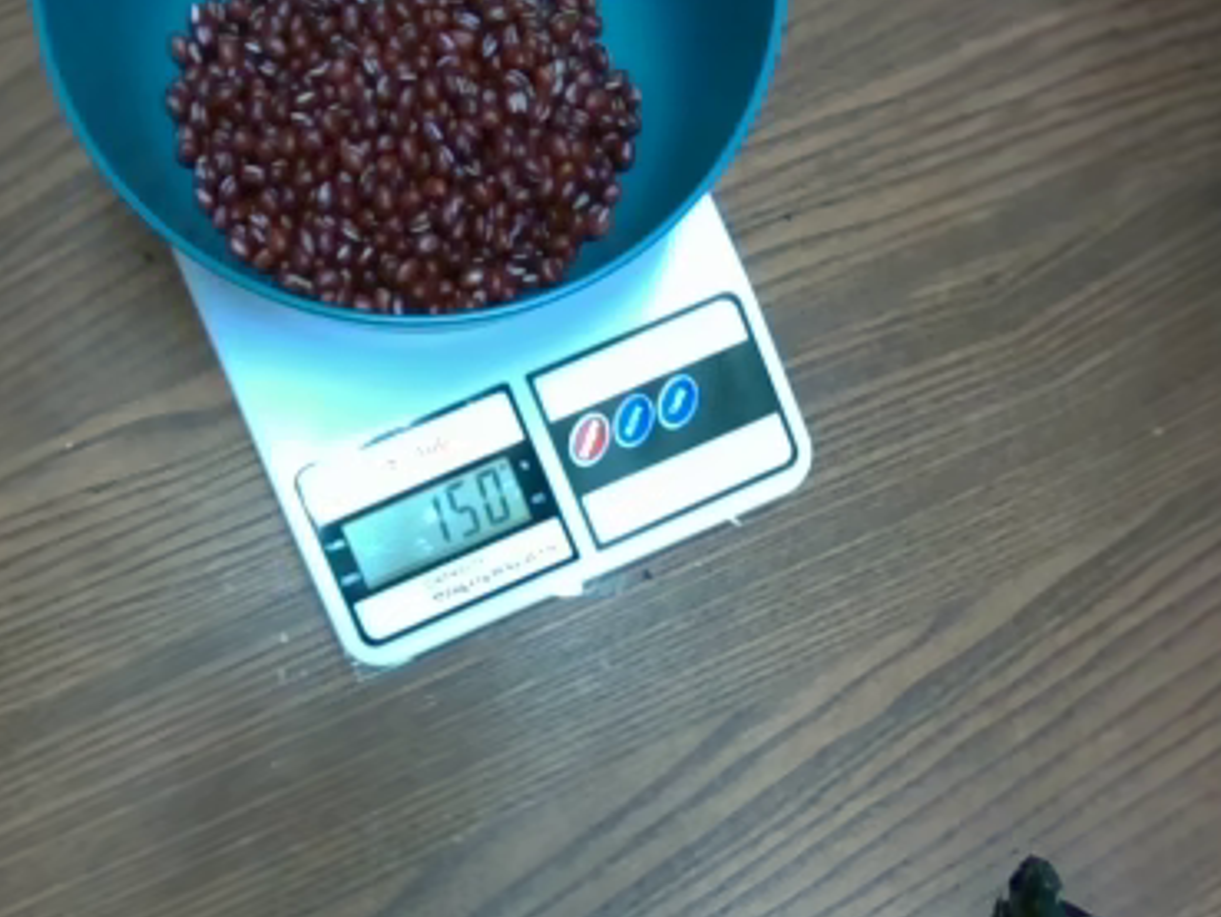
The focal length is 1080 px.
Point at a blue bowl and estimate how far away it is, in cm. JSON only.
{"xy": [693, 14], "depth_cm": 27.9}
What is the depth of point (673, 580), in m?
0.34
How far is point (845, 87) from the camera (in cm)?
34.8
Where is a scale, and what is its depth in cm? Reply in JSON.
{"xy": [501, 455], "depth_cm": 31.5}
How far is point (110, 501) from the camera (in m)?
0.33
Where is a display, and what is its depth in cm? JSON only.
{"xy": [435, 524], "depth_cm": 31.6}
